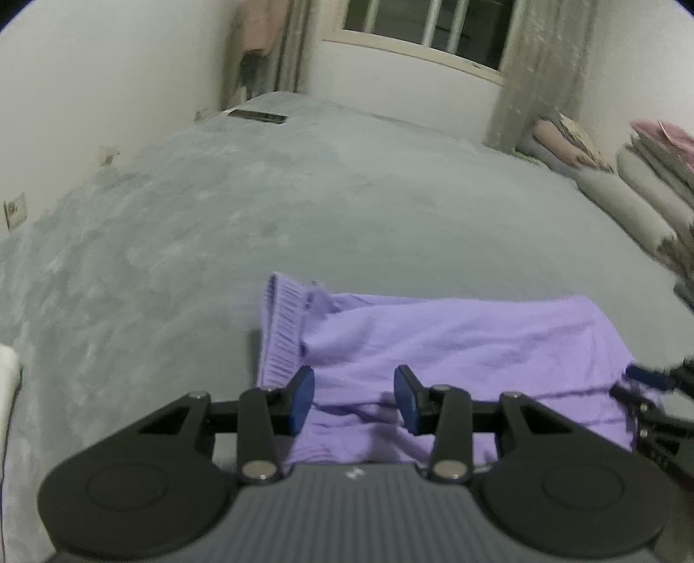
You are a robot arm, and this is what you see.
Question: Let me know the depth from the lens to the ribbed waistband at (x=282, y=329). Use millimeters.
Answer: The ribbed waistband at (x=282, y=329) sits about 172 mm away.

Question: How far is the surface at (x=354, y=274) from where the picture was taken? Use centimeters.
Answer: That's 28.3 cm.

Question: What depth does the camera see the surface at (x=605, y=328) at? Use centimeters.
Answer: 28.6 cm.

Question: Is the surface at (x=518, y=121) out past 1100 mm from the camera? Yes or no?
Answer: yes

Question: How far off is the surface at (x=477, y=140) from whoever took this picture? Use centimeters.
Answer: The surface at (x=477, y=140) sits about 226.8 cm away.

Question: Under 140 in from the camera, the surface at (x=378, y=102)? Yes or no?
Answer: yes

